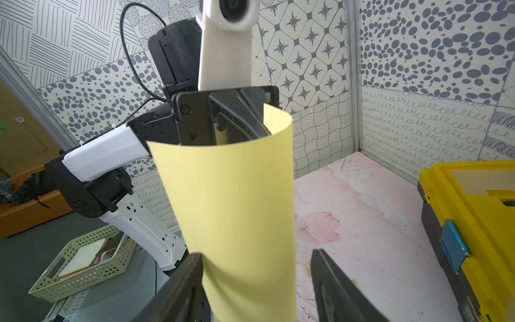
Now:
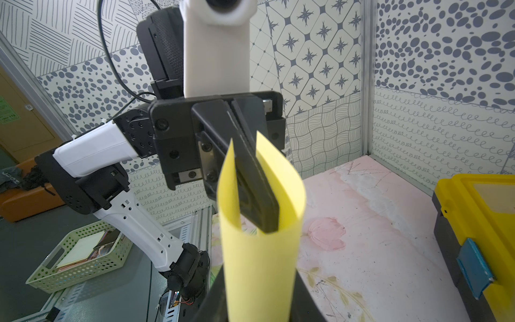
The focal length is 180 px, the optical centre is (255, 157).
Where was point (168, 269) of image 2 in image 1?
[173, 267]
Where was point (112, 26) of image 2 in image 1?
[110, 38]
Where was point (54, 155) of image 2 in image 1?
[63, 161]
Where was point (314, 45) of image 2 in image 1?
[303, 49]
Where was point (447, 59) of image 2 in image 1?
[424, 58]
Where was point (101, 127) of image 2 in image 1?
[111, 132]
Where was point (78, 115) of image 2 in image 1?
[78, 124]
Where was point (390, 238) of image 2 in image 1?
[381, 227]
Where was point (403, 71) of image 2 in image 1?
[386, 71]
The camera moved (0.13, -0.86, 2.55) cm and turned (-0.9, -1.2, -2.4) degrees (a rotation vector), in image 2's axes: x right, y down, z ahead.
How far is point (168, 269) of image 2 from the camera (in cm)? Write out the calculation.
Same point in image 1: (173, 267)
Lens distortion: small, but non-square pixels can throw off triangulation
Depth by eye ≈ 43.6 cm
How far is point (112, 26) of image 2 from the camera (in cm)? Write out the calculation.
Same point in image 1: (110, 38)
Lens distortion: small, but non-square pixels can throw off triangulation
Depth by eye ≈ 48.1 cm
